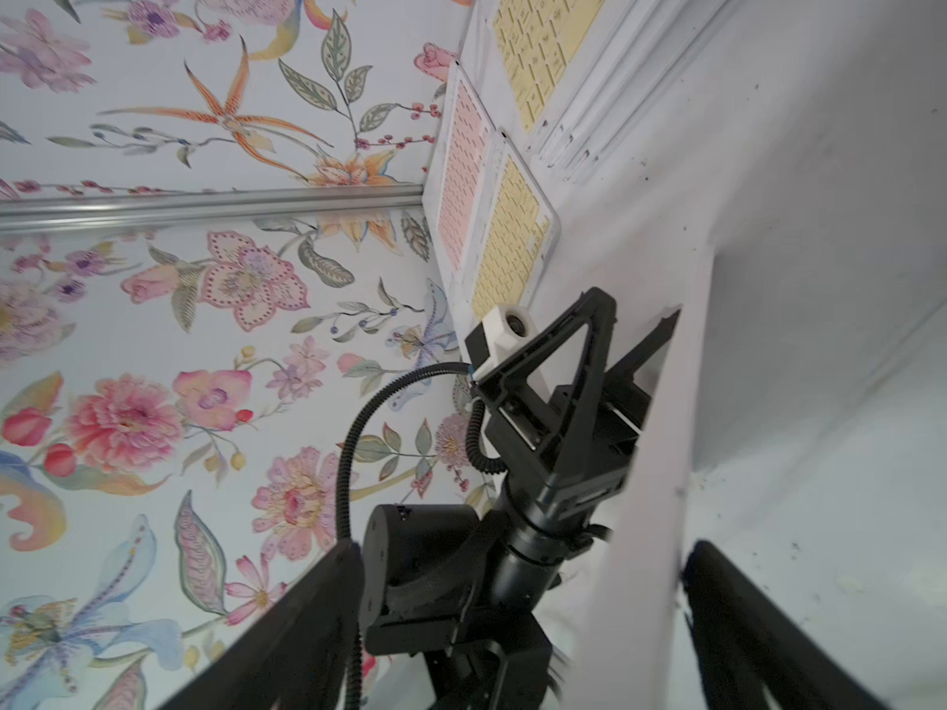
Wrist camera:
you're the gripper. is the yellow-keyed keypad located at (540,28) less than 200mm from your fingertips?
No.

